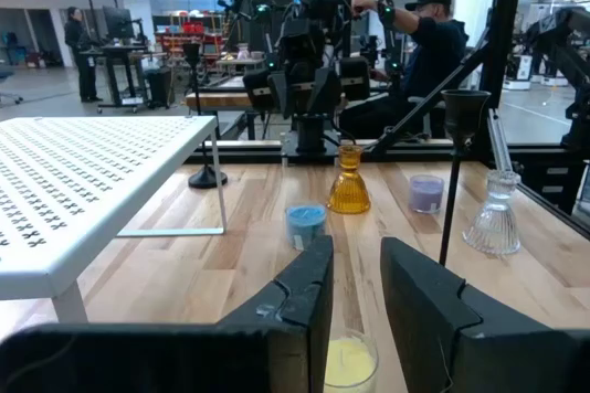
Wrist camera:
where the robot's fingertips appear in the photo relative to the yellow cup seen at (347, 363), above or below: above
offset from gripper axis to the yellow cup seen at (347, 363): right: 3 mm / down: 133 mm
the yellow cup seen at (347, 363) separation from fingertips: 162 mm
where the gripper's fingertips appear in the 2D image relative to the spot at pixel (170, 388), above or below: above
